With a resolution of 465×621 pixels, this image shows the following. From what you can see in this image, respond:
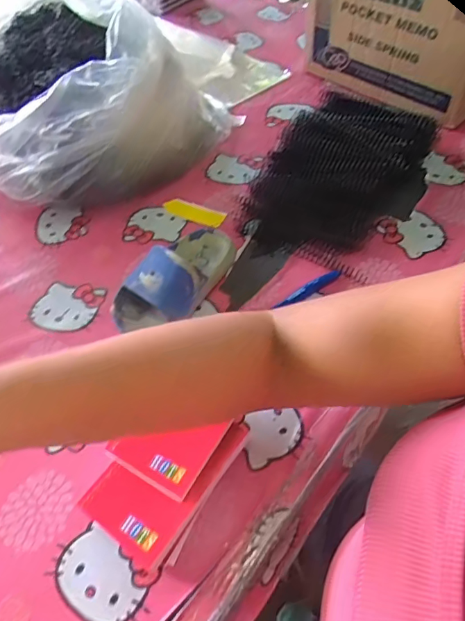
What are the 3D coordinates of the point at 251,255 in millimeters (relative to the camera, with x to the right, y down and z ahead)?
(24, -70, 603)

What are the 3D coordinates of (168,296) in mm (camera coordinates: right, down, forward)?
(-68, -15, 504)

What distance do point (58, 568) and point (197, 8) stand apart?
1147 mm

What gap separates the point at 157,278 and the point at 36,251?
0.694 feet

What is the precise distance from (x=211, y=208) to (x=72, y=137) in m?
0.20

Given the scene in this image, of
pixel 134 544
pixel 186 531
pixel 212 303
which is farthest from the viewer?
pixel 212 303

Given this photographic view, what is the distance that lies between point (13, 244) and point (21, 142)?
0.13 m

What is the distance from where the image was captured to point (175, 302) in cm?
50.1

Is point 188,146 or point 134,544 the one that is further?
point 188,146

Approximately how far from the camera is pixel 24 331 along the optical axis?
54.5 centimetres

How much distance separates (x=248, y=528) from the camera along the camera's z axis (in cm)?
40.0

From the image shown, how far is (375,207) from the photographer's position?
23.13 inches

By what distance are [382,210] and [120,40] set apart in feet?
1.24

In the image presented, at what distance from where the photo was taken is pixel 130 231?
2.071 ft

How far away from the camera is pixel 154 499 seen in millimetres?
377

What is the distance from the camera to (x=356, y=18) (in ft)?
2.30

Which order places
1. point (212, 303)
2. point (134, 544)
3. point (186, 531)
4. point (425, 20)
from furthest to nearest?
point (425, 20), point (212, 303), point (186, 531), point (134, 544)

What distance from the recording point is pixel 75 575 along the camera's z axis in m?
0.39

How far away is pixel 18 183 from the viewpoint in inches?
24.46

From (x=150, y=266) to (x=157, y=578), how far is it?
1.002 feet

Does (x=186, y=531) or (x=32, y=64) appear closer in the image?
(x=186, y=531)

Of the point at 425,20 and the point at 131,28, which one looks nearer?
the point at 131,28

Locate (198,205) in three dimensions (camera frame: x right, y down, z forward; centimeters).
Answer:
(-4.7, -14.4, 65.4)
